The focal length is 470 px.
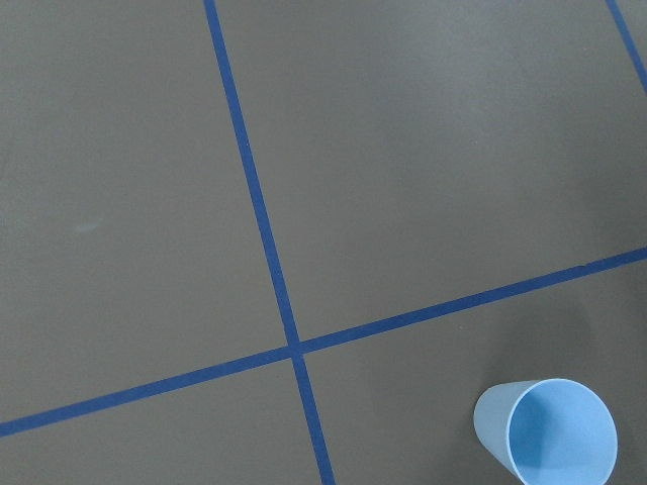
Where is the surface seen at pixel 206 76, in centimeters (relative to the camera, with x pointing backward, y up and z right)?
(-43.5, 15.6, -10.8)

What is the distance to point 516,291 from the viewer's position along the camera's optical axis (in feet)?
1.368

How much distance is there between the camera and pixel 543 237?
429 mm

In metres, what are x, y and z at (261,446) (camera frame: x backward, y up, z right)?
(-0.374, -0.161, -0.050)

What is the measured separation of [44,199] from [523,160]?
431 mm

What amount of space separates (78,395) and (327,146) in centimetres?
29.5

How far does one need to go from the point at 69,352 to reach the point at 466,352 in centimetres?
32.8

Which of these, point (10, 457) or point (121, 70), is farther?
point (121, 70)

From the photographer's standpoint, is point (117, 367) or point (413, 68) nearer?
point (117, 367)

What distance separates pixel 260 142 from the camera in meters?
0.426

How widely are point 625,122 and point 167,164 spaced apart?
44.0 centimetres

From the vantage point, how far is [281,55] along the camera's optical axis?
0.445 metres

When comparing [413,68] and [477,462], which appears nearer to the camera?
[477,462]

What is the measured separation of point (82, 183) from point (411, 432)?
0.350 metres

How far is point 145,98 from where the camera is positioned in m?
0.426

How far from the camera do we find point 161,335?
0.385 meters

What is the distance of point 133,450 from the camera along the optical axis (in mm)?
366

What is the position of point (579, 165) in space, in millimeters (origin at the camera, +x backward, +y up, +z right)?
(-447, 76, 244)

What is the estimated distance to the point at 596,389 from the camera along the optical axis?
1.328 feet

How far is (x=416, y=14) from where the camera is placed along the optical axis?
0.466 m

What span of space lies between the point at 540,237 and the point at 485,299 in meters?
0.079
